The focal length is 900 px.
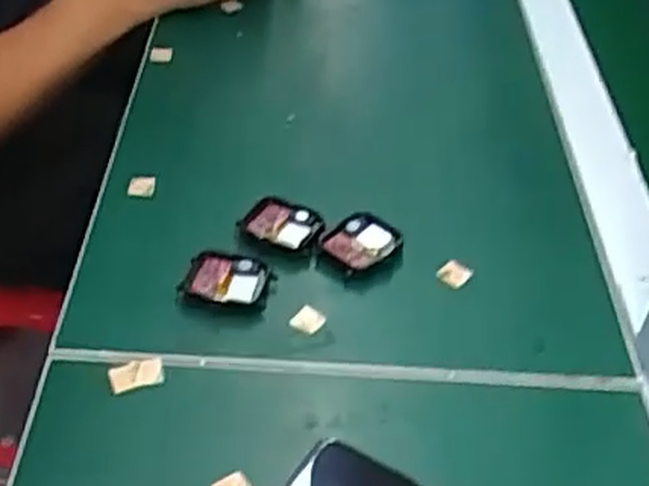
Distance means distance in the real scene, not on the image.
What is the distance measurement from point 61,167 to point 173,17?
149 millimetres

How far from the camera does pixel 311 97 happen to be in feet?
2.094

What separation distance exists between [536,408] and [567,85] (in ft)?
0.998

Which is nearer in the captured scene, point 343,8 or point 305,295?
point 305,295

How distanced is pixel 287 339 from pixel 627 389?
17.3cm

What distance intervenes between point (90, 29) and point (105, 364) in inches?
13.55

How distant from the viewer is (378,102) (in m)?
0.629

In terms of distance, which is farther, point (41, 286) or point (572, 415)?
point (41, 286)

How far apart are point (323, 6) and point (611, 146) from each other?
0.824 feet

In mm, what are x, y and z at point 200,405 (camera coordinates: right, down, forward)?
(-61, 79, 439)

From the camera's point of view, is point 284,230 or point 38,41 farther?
point 38,41

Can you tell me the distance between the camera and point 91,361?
0.450 meters

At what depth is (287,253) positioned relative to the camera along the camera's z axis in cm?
50.7

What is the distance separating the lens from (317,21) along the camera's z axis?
0.710 m

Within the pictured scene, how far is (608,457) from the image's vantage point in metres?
0.462

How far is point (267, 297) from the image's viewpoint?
0.485m

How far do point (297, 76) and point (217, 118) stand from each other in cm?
6.8

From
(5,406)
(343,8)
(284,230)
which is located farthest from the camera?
(5,406)

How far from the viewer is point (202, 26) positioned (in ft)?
2.316

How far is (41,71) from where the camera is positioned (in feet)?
2.240

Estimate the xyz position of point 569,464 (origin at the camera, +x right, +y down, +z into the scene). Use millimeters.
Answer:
(123, 112, 463)

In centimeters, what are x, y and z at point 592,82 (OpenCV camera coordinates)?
(19.7, -11.9, 67.2)

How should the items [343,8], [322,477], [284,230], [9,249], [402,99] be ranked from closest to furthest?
[322,477] → [284,230] → [402,99] → [343,8] → [9,249]
